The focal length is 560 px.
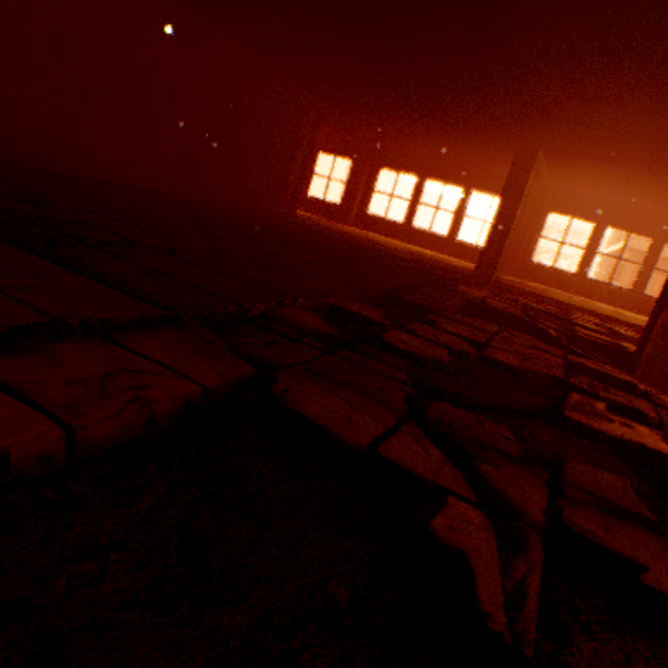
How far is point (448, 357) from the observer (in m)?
3.44

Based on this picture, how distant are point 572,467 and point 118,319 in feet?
6.18

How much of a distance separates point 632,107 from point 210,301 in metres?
6.69

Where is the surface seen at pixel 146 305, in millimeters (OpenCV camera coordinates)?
(-824, -126, 2389)

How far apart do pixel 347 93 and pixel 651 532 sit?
35.0 feet

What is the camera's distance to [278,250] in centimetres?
572

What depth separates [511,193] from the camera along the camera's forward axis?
1096 centimetres

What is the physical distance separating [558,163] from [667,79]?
6420mm

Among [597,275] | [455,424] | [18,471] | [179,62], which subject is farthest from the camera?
[597,275]

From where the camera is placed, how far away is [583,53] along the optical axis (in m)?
5.70

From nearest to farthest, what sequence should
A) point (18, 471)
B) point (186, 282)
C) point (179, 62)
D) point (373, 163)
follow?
1. point (18, 471)
2. point (186, 282)
3. point (179, 62)
4. point (373, 163)

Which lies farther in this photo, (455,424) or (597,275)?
(597,275)

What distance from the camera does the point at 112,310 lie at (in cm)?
218

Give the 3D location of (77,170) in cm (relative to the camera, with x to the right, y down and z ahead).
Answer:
(-350, -222, 740)

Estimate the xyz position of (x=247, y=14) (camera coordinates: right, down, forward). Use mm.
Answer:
(-1194, -4310, 7487)

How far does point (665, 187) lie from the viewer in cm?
1151

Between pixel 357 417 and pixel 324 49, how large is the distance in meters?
7.67

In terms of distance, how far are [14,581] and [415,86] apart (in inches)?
363

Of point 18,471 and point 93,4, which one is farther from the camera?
point 93,4

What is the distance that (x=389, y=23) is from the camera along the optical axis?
20.7 feet

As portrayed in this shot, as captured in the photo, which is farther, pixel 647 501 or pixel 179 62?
pixel 179 62

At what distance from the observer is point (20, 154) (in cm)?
656

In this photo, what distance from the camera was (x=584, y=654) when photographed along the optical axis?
1210 millimetres
